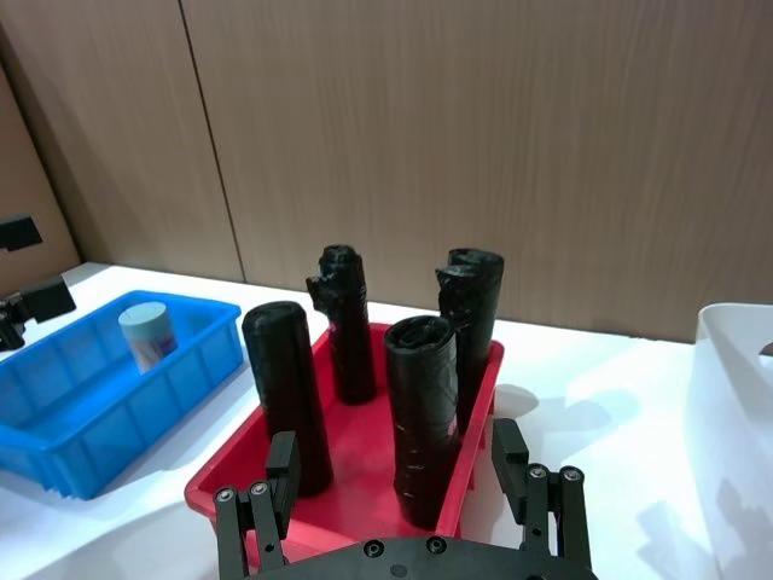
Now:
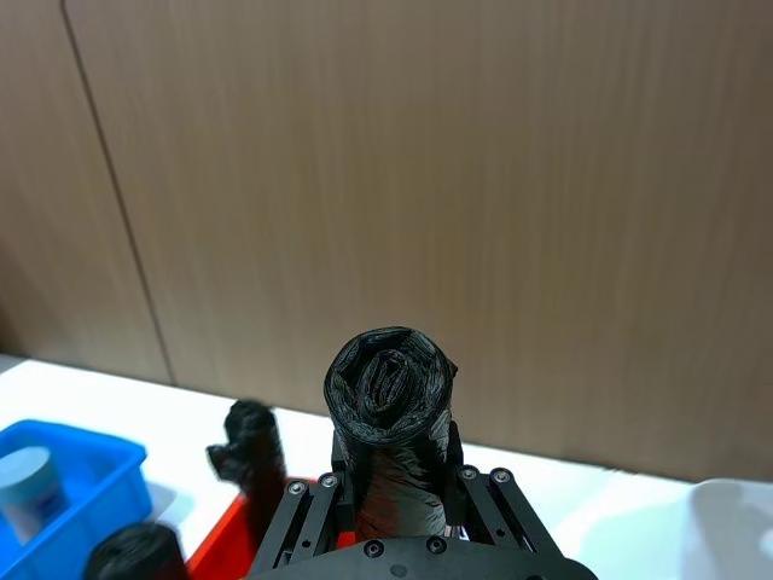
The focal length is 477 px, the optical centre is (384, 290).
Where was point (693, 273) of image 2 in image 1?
[715, 150]
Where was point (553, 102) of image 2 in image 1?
out of view
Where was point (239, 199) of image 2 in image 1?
[314, 103]
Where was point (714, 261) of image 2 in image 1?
[734, 137]
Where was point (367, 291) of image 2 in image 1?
[425, 183]
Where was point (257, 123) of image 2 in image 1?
[334, 31]
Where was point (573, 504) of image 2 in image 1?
[600, 361]
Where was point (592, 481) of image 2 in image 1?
[617, 346]
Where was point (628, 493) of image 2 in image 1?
[648, 354]
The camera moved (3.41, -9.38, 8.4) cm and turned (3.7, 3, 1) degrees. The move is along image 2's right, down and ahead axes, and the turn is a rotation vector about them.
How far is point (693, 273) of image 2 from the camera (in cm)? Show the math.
In image 1: (715, 150)
Lens distortion: small
Without the rotation = (715, 150) rotated by (-3.7, -3, -1) degrees = (672, 182)
Parallax in y = 182 − 273 = -91 px
Pixels from centre = 182 − 290 = -108 px
Depth = (focal length × move down − pixels from centre × move ahead) / parallax = (477 × (-9.38) − (-108) × 8.4) / (-91) = (-4474.26 − (-907.2)) / (-91) = -3567.06 / (-91) = 39.2 cm
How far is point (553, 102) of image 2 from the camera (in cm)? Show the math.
In image 1: out of view, so can't triangulate
Depth by eye ≈ 36.9 cm
